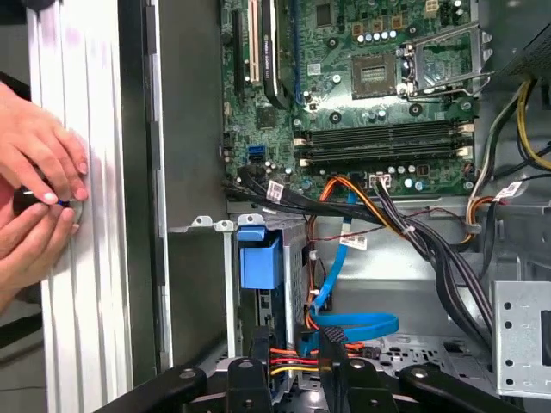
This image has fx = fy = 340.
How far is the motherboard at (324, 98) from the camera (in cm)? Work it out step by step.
True size: about 24.5 cm
Edges: (224, 98), (473, 98)
Size in pixels = 473 - 224 = 249 px
Distance = focal length * true size / size in pixels = 340 * 24.5 / 249 = 33.5 cm
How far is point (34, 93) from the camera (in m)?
0.470
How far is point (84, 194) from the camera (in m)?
0.441
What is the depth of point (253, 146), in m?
0.355
